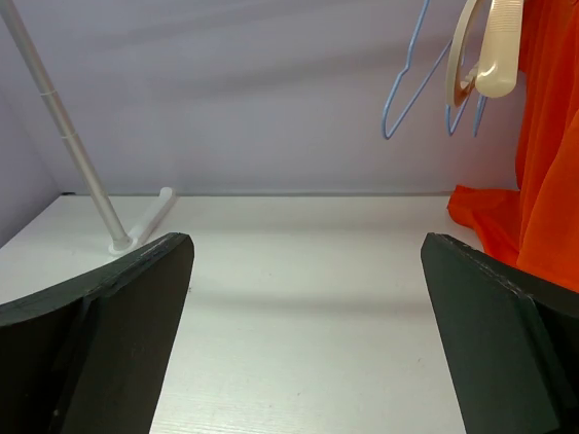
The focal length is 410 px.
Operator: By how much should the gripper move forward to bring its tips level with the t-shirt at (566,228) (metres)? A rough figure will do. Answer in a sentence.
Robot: Along where the gripper points, the separation between its tips and the t-shirt at (566,228) is 0.09 m.
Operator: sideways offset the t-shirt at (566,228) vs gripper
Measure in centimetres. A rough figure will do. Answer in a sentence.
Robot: The left/right displacement of the t-shirt at (566,228) relative to the tool tip is 19 cm right.
